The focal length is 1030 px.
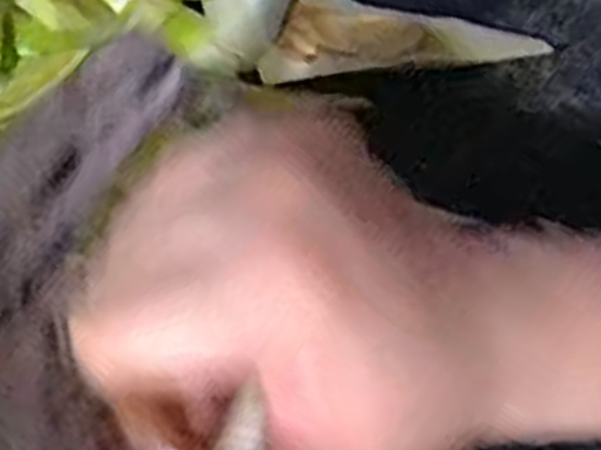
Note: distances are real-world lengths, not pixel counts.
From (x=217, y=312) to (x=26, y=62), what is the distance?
9.97 inches

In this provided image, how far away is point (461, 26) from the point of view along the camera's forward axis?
1.560ft

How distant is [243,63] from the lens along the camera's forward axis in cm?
46.1

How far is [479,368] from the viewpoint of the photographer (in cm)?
25.0

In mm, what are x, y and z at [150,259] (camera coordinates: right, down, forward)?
(-33, 8, 227)

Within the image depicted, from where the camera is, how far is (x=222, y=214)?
0.740 ft

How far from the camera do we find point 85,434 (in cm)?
20.8

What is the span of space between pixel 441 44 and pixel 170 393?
28.5cm

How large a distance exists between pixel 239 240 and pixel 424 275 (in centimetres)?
4.7

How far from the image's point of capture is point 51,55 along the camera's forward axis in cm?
43.0

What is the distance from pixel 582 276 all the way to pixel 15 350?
0.153 m

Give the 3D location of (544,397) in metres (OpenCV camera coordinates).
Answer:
(0.061, 0.042, 0.270)

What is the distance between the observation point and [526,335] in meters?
0.259

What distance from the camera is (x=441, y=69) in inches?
18.02

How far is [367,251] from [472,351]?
0.039 m

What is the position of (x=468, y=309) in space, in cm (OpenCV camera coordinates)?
(3.9, 1.9, 24.5)

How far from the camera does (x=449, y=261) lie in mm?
251

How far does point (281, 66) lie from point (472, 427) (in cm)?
23.0
